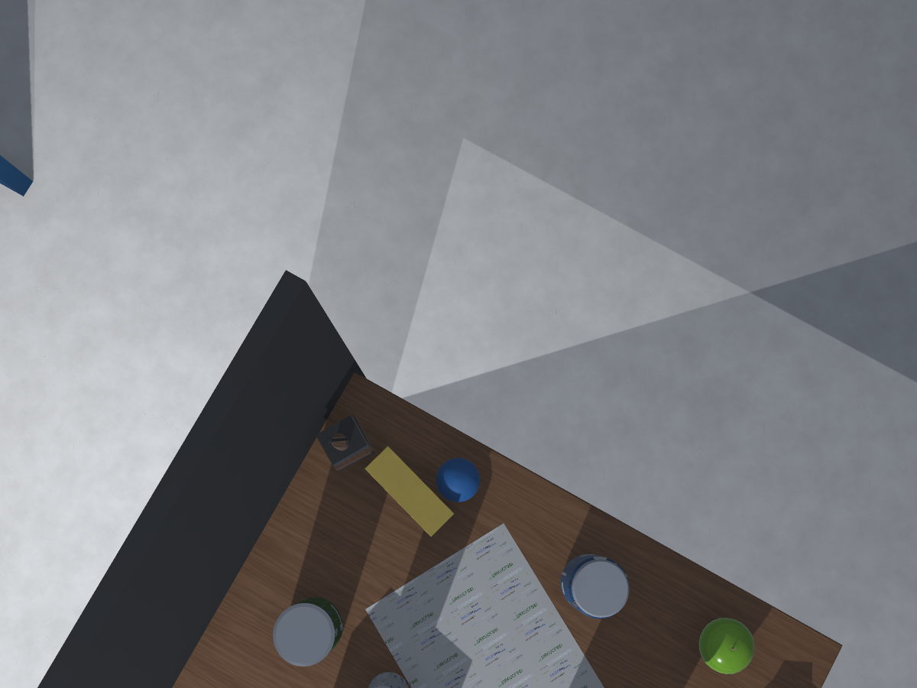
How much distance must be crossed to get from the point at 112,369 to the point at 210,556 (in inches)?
40.91

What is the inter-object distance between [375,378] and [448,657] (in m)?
0.80

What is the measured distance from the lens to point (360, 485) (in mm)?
1516

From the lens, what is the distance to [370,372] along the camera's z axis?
7.208 feet

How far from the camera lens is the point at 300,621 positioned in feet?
4.54

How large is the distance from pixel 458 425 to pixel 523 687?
76.4 cm

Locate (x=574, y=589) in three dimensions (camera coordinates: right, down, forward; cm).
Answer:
(13.7, 29.0, 136.8)

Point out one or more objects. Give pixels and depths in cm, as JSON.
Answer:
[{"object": "can", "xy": [307, 631], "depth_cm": 138.1}, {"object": "block", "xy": [353, 438], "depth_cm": 143.9}]

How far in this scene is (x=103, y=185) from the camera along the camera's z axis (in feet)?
7.38

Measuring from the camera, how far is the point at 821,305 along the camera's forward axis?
2.22 meters

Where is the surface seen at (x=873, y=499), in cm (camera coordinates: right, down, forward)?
(77.7, 29.1, 216.5)

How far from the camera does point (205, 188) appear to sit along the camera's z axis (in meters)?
2.25

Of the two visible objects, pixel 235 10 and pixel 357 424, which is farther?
pixel 235 10

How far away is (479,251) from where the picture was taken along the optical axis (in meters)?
2.23

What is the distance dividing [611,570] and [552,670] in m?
0.20

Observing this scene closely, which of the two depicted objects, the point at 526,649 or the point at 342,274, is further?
the point at 342,274

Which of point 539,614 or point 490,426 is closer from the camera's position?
point 539,614

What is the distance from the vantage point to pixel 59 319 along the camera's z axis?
221.0 cm
